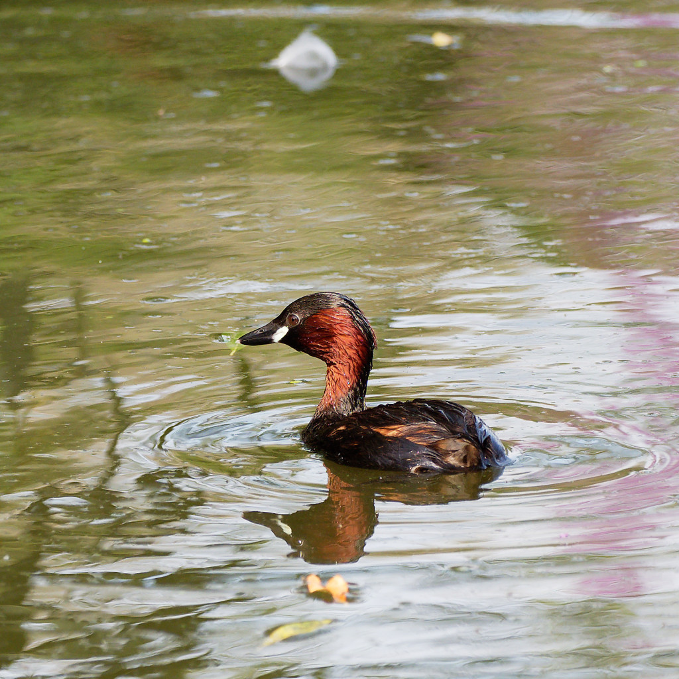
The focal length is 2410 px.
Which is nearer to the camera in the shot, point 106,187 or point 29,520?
point 29,520

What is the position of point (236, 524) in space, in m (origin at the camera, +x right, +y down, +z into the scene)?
(-0.42, 0.74, 9.72)

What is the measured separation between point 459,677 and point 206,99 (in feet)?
73.0

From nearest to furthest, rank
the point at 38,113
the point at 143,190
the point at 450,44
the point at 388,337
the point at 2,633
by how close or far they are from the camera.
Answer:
the point at 2,633, the point at 388,337, the point at 143,190, the point at 38,113, the point at 450,44

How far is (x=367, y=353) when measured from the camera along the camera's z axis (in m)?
11.9

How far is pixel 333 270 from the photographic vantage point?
54.8 ft

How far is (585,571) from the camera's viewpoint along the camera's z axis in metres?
8.52

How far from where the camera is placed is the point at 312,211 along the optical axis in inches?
784

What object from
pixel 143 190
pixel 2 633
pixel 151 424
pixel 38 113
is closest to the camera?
pixel 2 633

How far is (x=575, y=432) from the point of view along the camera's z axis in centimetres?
1120

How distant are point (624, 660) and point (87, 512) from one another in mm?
3283

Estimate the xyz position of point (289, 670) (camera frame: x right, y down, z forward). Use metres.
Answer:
(-0.16, 1.03, 7.50)

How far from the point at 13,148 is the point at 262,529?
51.3 feet

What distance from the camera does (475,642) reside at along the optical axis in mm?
7660

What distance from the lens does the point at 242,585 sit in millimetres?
8633

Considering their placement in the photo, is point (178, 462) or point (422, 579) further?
point (178, 462)

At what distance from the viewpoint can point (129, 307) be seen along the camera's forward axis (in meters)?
15.6

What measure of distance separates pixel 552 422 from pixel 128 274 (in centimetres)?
608

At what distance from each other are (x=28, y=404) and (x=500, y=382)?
2.47 metres

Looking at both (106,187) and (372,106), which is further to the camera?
(372,106)

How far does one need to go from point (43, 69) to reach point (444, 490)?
903 inches

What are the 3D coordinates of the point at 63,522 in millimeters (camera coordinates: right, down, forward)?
(-1130, 750, 9867)

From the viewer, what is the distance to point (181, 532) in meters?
9.56
